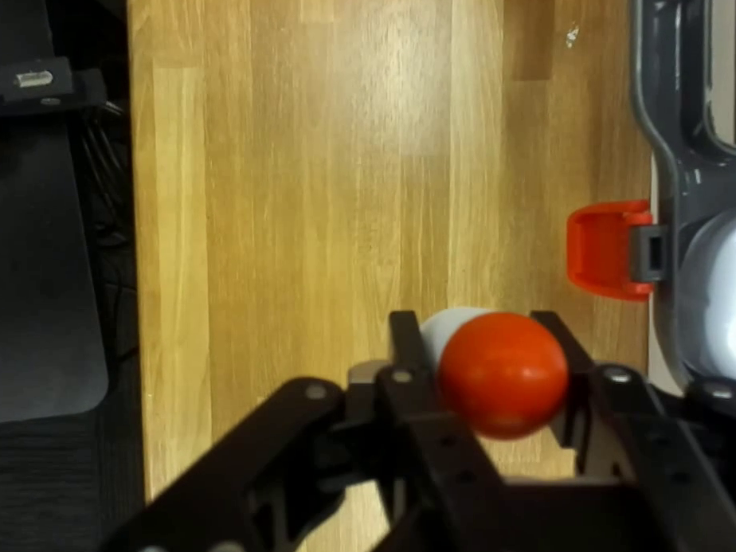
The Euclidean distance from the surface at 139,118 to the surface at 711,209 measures twenty-eight centimetres.
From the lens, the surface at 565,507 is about nine centimetres away.
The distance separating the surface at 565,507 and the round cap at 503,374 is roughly four centimetres.
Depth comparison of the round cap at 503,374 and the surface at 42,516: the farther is the surface at 42,516.
